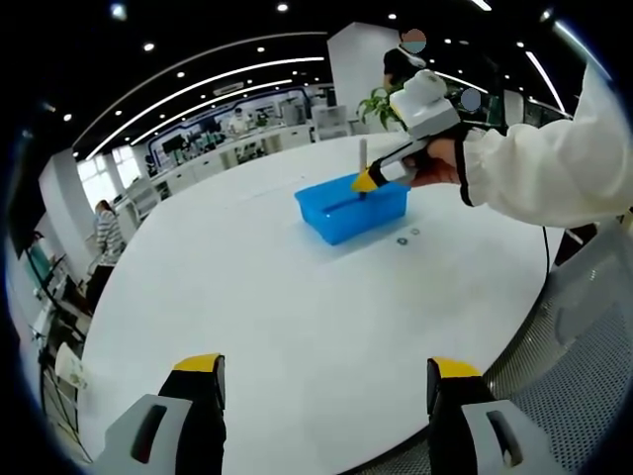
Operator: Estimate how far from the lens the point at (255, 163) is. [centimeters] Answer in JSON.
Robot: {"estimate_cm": 85.4}
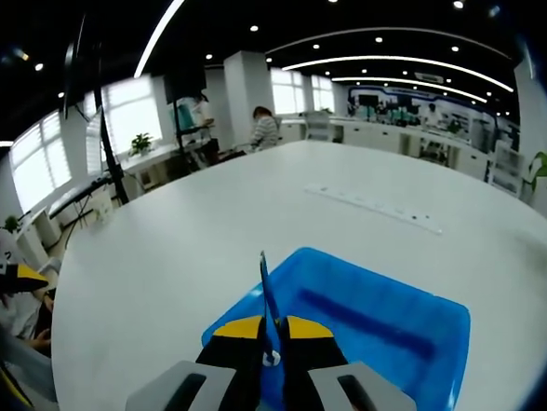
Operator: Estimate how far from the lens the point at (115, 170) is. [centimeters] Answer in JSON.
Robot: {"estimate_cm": 58.6}
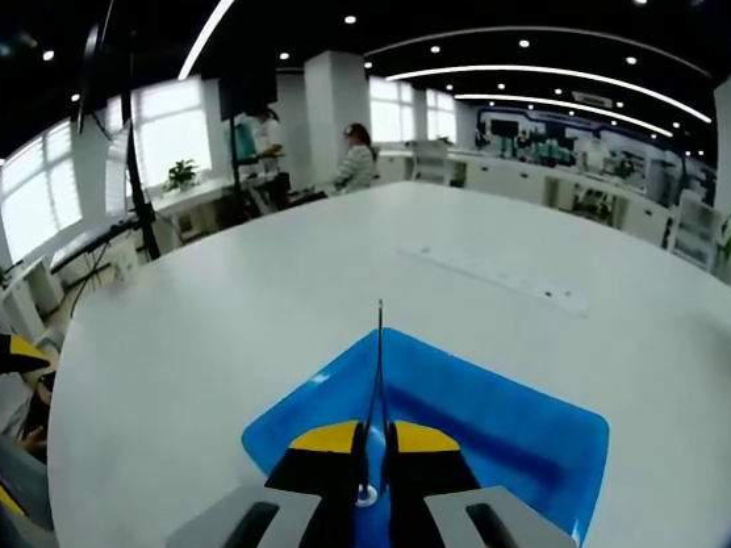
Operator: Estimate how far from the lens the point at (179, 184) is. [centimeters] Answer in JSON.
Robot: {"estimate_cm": 233.1}
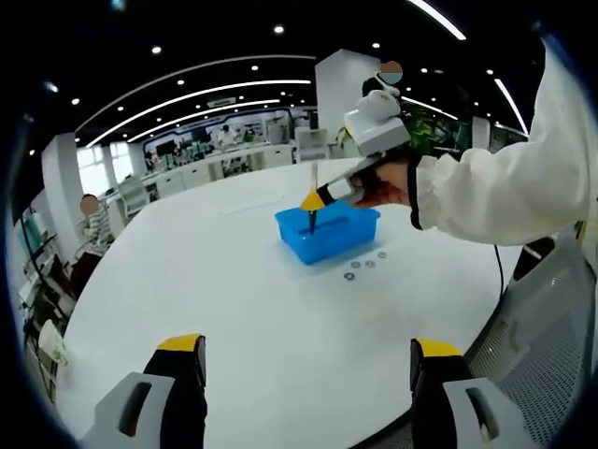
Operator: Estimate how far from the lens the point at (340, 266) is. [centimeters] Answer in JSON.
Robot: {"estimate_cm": 31.1}
